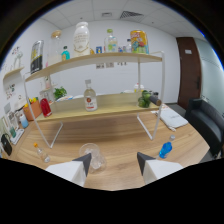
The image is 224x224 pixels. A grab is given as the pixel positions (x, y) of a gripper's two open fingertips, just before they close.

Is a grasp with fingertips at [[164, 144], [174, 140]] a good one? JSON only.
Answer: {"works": true}

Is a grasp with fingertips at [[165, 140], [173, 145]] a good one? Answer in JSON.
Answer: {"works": true}

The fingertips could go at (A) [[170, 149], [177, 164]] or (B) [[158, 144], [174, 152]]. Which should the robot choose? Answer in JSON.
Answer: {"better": "B", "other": "finger_hits_object"}

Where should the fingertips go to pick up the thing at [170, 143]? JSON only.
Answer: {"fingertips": [[159, 147], [172, 151]]}

